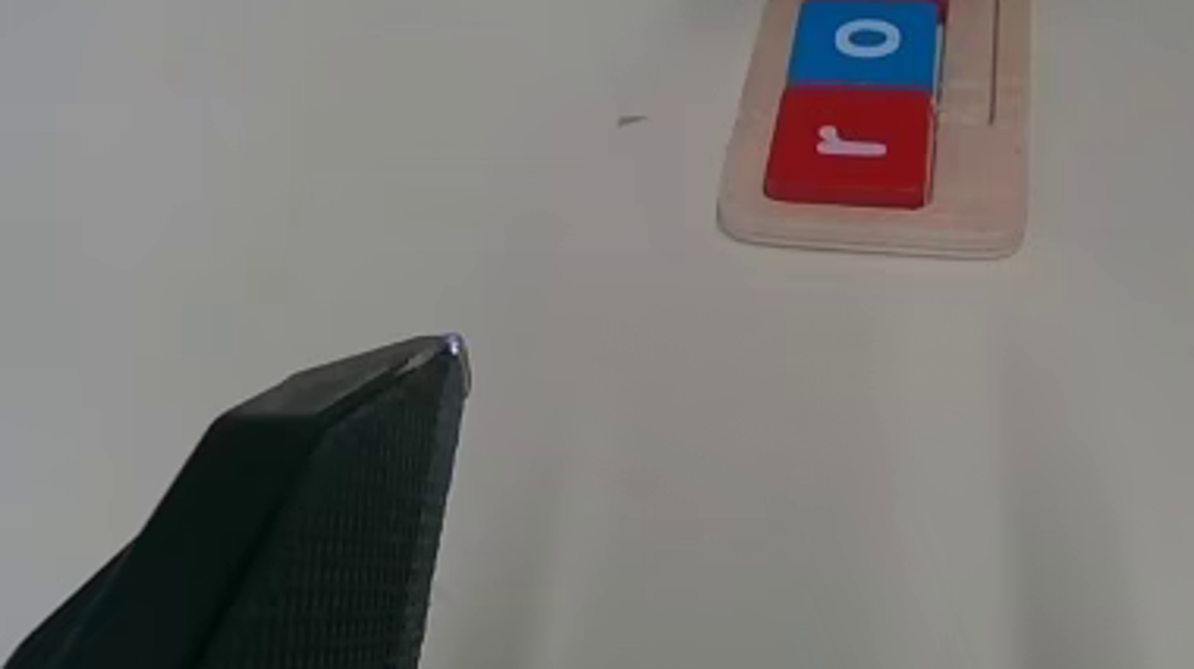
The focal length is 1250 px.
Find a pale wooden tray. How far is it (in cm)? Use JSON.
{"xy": [978, 208], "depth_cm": 23.8}
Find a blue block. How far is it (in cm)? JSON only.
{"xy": [853, 42], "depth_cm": 26.6}
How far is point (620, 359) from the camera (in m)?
0.222
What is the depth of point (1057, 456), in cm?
20.4
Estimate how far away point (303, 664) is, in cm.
7.0
